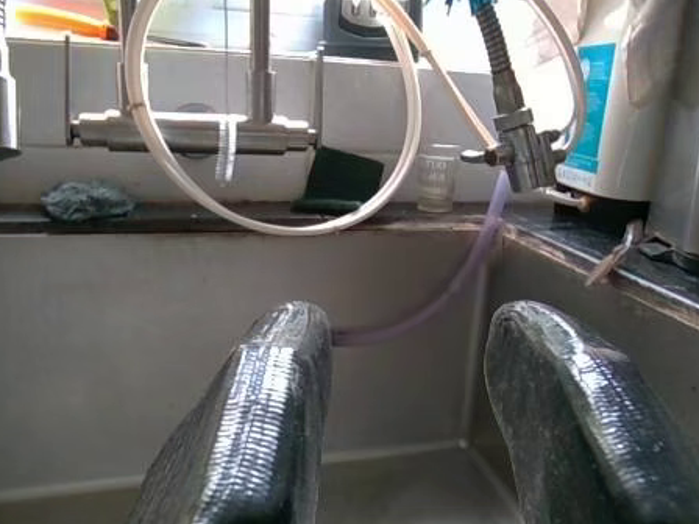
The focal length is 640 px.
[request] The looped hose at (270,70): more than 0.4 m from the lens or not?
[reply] yes
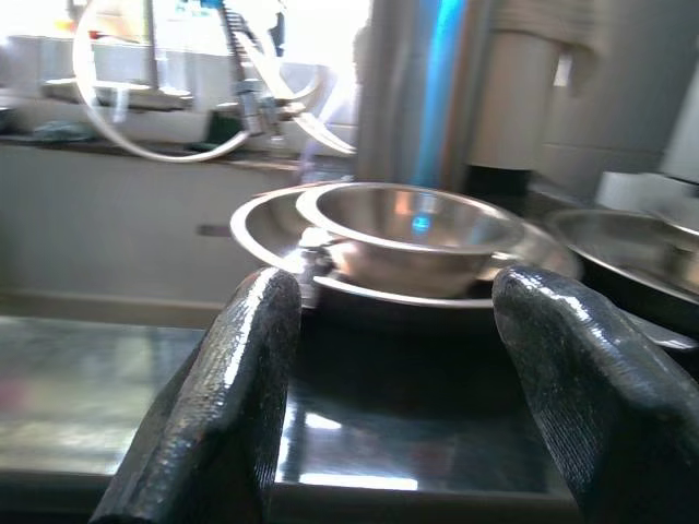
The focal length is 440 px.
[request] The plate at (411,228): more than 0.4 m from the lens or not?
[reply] no
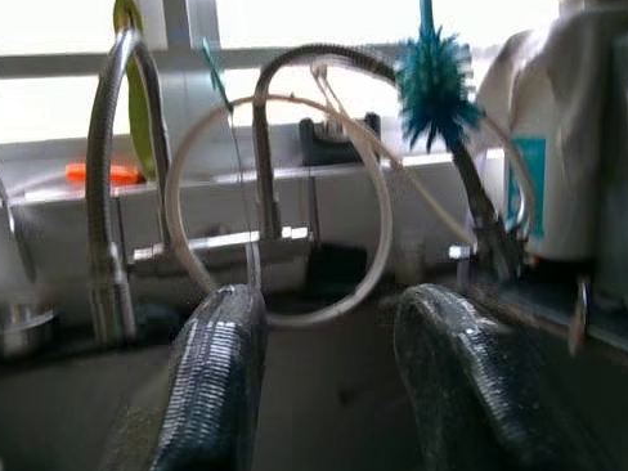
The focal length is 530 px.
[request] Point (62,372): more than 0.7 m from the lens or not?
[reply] no
